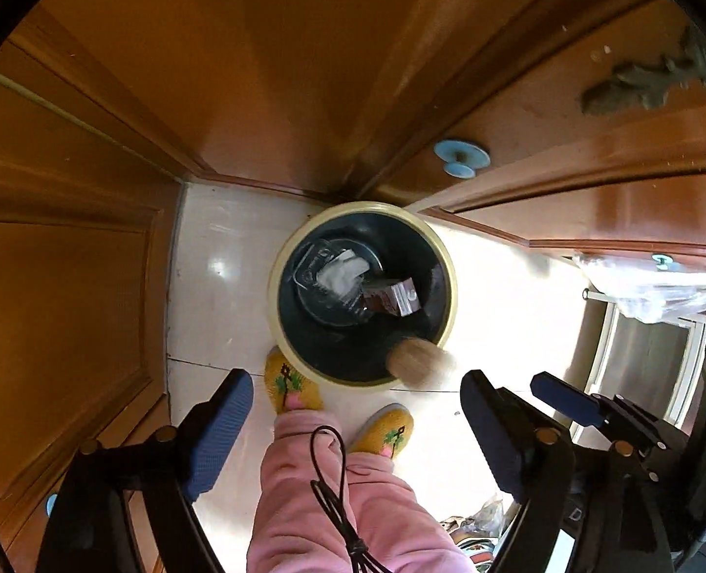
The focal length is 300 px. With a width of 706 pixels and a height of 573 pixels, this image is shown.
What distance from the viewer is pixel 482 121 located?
13.1 centimetres

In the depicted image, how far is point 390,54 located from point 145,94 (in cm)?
17.4

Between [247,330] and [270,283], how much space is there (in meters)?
0.27

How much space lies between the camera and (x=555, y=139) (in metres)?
0.12

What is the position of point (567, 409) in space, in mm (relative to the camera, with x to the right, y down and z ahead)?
(138, 78, 145)

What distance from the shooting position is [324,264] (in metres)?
0.52

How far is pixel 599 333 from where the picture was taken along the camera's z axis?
2.417 feet

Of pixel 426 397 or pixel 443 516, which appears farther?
pixel 443 516

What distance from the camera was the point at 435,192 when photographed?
0.931 ft

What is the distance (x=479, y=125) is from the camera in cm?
13.6

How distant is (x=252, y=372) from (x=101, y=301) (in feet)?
1.17

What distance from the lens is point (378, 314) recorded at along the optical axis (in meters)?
0.56

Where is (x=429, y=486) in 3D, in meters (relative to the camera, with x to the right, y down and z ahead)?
(0.217, 0.564, 0.695)

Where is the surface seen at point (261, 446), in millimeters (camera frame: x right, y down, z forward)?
(-209, 363, 597)

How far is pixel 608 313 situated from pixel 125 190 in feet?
3.66

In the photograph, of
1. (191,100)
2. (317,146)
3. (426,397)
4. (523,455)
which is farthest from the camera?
(426,397)

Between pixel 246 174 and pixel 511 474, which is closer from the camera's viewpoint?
pixel 511 474

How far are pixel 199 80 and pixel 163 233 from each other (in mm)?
374

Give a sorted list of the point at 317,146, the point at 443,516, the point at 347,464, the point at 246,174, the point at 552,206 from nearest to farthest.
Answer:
the point at 317,146 → the point at 552,206 → the point at 246,174 → the point at 347,464 → the point at 443,516

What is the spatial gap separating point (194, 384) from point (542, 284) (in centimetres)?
87.8

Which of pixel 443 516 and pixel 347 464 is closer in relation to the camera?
pixel 347 464

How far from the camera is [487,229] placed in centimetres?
50.1

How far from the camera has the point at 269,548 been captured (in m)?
0.25
